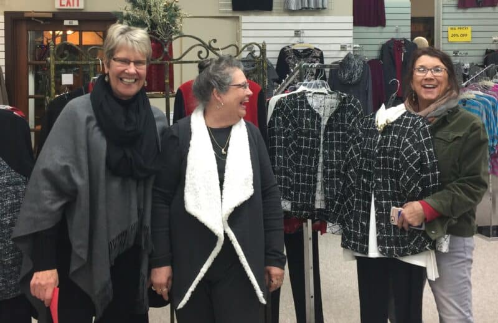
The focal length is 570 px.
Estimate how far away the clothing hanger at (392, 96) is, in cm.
333.2
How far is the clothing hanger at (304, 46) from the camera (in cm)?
763.3
